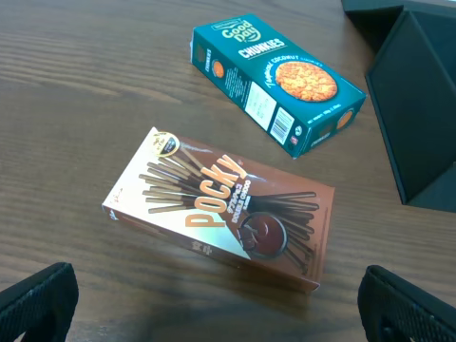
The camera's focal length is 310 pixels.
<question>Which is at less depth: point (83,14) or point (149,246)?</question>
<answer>Point (149,246), it seems.</answer>
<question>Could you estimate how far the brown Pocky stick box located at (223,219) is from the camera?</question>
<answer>The camera is 8.0in from the brown Pocky stick box located at (223,219).</answer>
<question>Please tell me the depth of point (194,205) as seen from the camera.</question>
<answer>Approximately 8.1in.</answer>
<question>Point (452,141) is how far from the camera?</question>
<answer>I'd say 8.6in.</answer>
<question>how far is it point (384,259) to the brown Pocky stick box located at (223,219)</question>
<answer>About 4.9in, straight-line.</answer>
